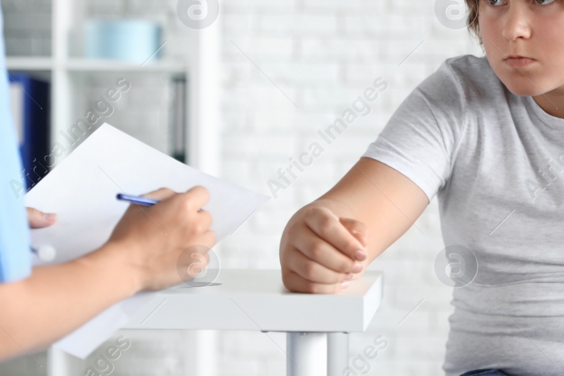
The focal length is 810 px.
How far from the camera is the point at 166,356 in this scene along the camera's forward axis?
9.29 feet

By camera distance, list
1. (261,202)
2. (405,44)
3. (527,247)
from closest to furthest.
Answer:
(261,202), (527,247), (405,44)

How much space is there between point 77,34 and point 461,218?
1.64 meters

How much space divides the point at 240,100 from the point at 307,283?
1.81 m

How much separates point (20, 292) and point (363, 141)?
2.07 metres

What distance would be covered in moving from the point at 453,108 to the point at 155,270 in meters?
0.74

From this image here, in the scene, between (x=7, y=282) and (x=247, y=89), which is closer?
(x=7, y=282)

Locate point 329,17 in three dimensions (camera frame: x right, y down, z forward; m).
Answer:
(0.16, -0.57, 2.68)

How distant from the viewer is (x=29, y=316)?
661 millimetres

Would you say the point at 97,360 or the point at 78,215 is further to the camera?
the point at 97,360

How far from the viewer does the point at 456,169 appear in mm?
1348

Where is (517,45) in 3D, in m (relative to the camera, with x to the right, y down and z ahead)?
(0.36, -0.22, 1.22)

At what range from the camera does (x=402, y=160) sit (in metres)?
1.30

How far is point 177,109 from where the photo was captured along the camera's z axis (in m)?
2.55

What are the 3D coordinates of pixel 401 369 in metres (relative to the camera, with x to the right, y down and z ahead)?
(0.40, 0.60, 2.70)

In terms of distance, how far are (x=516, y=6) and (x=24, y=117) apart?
1.70 m

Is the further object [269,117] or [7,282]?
[269,117]

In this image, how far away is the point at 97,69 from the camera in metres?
2.46

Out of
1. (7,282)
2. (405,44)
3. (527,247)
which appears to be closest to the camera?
(7,282)

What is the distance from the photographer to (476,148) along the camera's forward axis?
4.39ft

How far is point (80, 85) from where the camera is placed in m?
2.63

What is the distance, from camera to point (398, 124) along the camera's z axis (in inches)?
53.1

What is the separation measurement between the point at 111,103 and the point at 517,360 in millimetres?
1878
